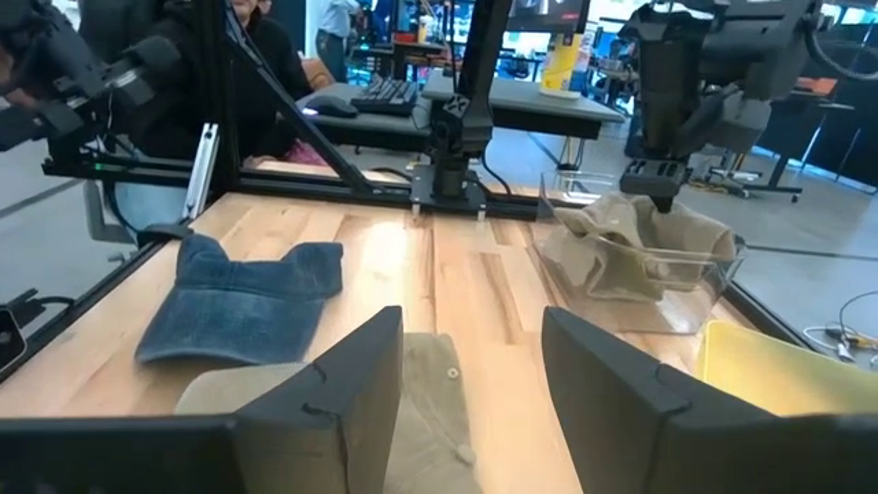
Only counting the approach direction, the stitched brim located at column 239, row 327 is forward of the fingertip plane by 24cm.
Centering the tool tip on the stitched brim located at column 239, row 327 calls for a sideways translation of 18cm to the left.
